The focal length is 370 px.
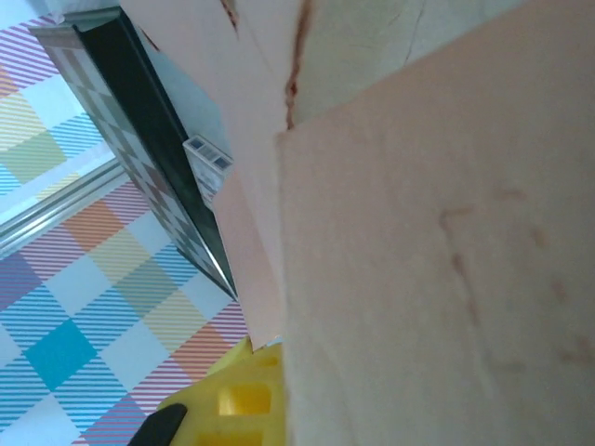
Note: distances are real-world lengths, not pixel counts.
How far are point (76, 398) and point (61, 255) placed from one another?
0.26 meters

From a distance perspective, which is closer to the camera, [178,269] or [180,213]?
[180,213]

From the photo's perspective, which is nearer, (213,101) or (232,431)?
(232,431)

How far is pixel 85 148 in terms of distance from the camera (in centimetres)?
69.2

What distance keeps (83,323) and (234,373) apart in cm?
70.5

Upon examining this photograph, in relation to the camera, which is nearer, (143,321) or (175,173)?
(175,173)

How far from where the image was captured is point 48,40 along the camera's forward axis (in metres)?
0.36

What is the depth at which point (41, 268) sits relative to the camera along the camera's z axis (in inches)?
27.00

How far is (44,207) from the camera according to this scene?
27.89 inches

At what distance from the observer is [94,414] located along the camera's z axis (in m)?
0.60

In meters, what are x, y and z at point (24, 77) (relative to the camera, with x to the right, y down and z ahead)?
(-0.384, -0.210, 0.518)

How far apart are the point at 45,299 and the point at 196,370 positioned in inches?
12.13

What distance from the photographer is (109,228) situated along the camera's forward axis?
0.74 metres

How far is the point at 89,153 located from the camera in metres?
0.71

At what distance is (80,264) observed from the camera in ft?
2.29

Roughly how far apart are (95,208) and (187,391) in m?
0.79

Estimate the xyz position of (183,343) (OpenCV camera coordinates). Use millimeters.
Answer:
(-200, 218, 665)

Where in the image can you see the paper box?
[428,280]
